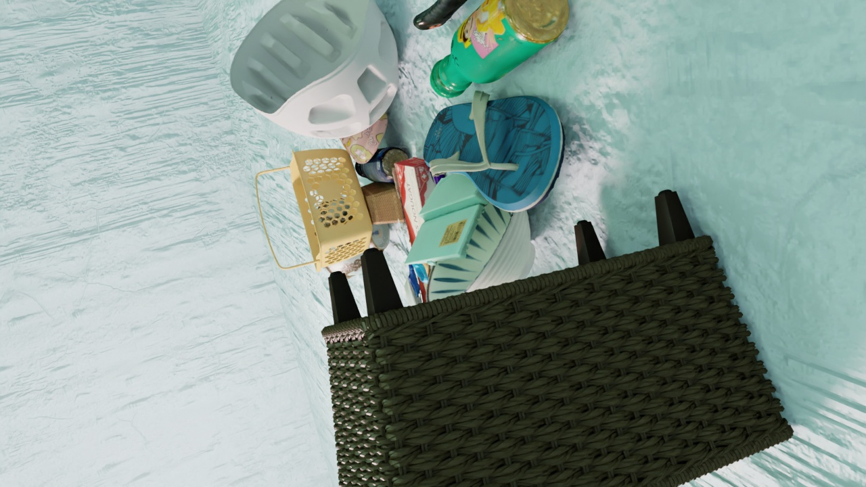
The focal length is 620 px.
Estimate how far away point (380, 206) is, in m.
1.028
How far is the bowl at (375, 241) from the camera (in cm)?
116.3
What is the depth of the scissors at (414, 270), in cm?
98.5
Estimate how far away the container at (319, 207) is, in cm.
104.2
